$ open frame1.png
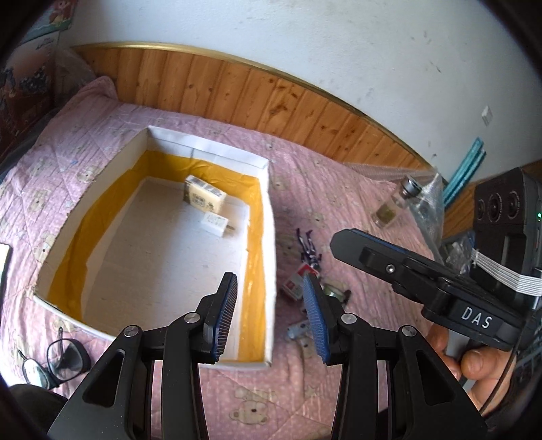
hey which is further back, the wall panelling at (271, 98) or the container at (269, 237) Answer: The wall panelling
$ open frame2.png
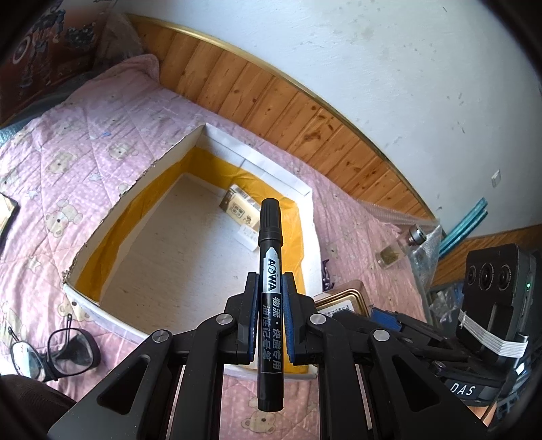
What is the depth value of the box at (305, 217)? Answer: Around 33.5 centimetres
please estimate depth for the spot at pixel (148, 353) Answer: Around 5.3 centimetres
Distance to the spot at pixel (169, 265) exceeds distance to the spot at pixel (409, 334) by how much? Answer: Around 13.3 centimetres
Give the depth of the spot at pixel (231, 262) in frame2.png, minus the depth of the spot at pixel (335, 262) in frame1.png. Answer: -9.6 centimetres
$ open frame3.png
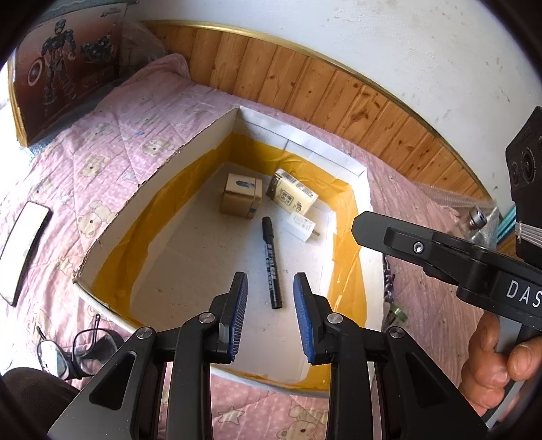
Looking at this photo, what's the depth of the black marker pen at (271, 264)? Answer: Around 26.7 centimetres
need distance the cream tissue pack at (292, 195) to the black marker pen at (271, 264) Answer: Around 11.3 centimetres
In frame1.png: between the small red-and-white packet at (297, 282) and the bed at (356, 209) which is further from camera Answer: The bed
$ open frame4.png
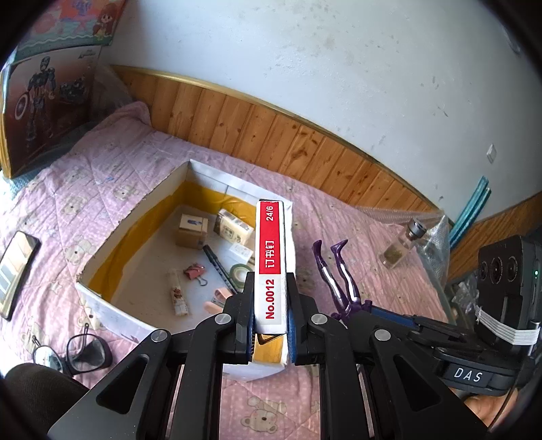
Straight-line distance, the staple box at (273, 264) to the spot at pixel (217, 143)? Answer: Around 70.2 centimetres
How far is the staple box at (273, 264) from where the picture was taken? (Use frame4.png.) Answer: Around 9.5 centimetres
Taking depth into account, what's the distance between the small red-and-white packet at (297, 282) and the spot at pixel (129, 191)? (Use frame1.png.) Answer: Around 32.2 centimetres
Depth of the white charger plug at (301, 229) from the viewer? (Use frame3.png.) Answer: Around 30.8 centimetres
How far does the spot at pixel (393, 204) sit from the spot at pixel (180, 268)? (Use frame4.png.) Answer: Around 89.0 centimetres
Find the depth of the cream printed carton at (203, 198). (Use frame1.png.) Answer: Around 33.9 centimetres
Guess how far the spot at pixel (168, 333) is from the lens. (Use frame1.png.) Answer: Around 6.4 centimetres
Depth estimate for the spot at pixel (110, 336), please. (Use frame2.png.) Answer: Around 16.1 centimetres
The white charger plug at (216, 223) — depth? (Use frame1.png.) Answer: Around 33.8 centimetres
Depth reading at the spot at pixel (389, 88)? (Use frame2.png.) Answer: Around 49.2 centimetres
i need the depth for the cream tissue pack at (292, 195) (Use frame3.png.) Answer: Around 31.5 centimetres
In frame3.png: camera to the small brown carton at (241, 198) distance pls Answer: Around 27.6 centimetres
